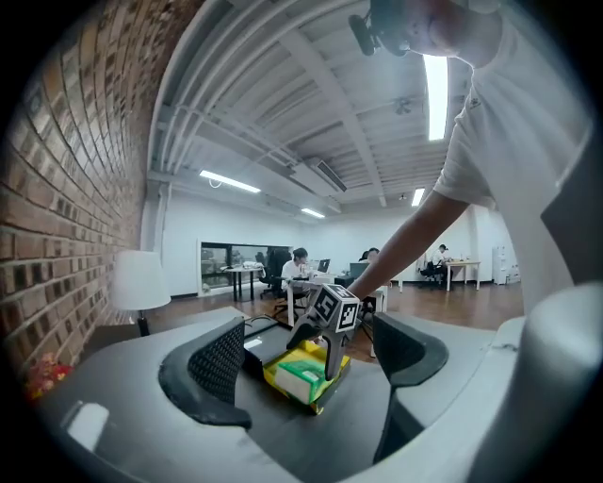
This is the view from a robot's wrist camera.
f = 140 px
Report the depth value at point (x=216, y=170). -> roughly 269 cm
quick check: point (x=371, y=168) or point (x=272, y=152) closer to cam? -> point (x=272, y=152)
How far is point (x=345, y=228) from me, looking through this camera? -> roughly 481 cm
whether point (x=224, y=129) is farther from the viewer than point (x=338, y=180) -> nope
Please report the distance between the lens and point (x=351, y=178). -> roughly 325 cm
